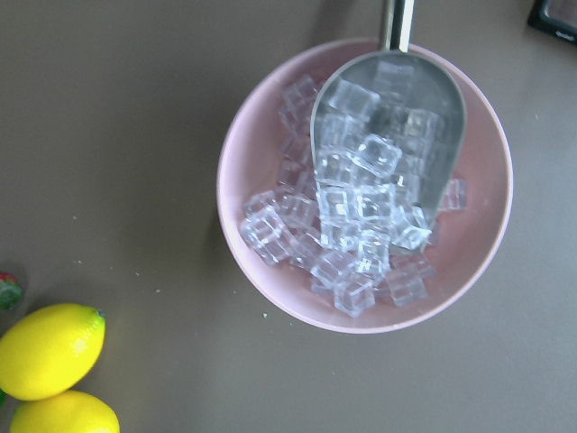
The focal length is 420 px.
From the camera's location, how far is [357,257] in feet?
0.976

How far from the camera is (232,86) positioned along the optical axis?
36.8 cm

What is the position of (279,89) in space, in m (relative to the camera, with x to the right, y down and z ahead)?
(-0.007, -0.089, 0.296)

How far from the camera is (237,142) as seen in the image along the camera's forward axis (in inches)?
11.25

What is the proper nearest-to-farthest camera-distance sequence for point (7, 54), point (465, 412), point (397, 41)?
point (397, 41) < point (7, 54) < point (465, 412)

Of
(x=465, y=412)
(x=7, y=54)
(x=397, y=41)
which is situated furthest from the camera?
(x=465, y=412)

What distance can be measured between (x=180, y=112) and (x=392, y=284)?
23.1 cm

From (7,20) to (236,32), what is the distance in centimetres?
19.7

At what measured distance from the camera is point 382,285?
314mm

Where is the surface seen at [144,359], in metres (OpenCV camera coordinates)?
(-0.132, 0.131, 0.380)

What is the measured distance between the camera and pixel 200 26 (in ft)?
1.194

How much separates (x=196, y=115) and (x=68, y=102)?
11.1 cm

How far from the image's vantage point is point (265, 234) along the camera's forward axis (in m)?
0.310

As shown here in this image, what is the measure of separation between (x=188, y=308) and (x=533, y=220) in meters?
0.328

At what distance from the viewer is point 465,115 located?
25.8 cm

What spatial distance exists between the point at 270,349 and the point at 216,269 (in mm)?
89

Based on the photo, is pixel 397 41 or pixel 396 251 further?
pixel 396 251

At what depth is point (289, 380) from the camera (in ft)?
1.268

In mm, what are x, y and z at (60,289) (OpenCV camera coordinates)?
(-205, 66, 372)

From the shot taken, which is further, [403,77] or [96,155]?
[96,155]

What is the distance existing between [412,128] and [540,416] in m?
0.319

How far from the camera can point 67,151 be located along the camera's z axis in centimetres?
36.6

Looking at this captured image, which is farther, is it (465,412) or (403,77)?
(465,412)
